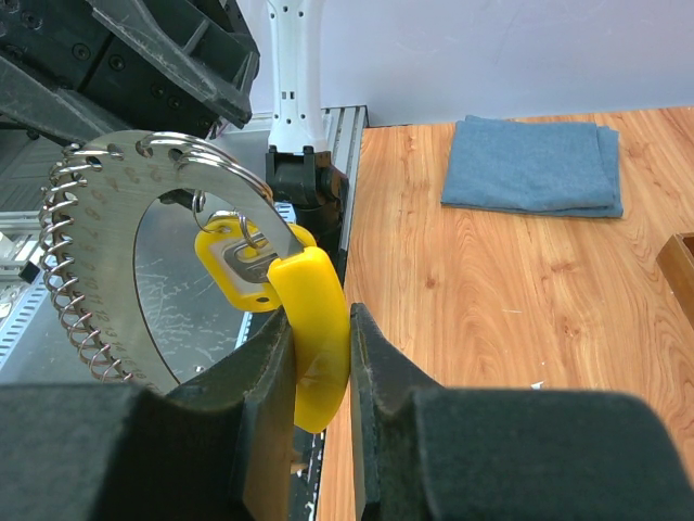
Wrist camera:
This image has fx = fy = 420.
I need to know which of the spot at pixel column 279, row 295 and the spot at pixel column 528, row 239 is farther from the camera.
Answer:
the spot at pixel column 528, row 239
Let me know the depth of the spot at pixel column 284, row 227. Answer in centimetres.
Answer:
9.9 cm
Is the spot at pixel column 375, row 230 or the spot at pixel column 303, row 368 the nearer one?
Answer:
the spot at pixel column 303, row 368
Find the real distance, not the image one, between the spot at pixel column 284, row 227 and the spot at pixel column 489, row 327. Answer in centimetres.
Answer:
45.4 cm
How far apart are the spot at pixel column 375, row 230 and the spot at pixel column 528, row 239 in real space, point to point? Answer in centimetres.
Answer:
21.2 cm
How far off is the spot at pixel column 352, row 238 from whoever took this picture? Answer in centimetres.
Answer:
62.3 cm
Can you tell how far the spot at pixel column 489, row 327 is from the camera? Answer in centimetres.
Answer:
50.3 cm
